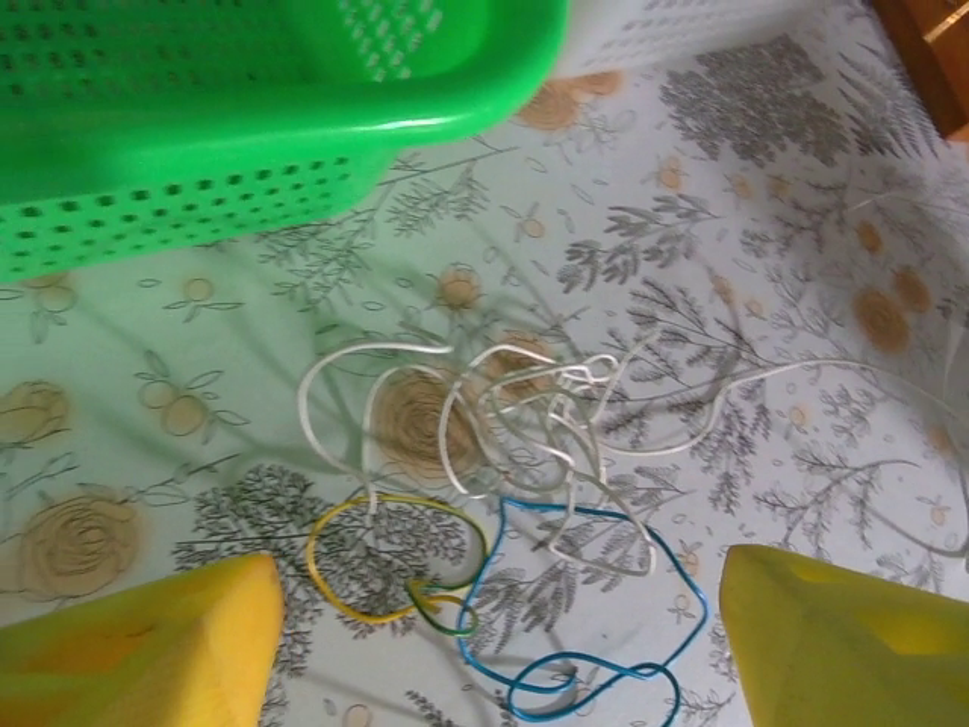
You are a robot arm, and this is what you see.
Q1. Relative to where the hand is now, is the white basket seen at 613,34 left or right? Answer in JSON.
A1. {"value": "right"}

Q2. How far does the TCP still need to travel forward to reach the level of the green basket seen at 167,121 (cm)? Answer in JSON.
A2. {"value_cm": 4}

Q3. gripper pushed 40 cm where it points... still short of the white basket seen at 613,34? Answer in JSON.
A3. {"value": false}

Q4. Sighting down the gripper, is the green basket seen at 167,121 within 4.8 cm of that line? Answer in JSON.
A4. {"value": false}

Q5. In the camera on the hand, the white basket seen at 613,34 is how much up or down from the gripper center line (cm)? Answer in JSON. Positive means up.
A5. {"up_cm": 9}

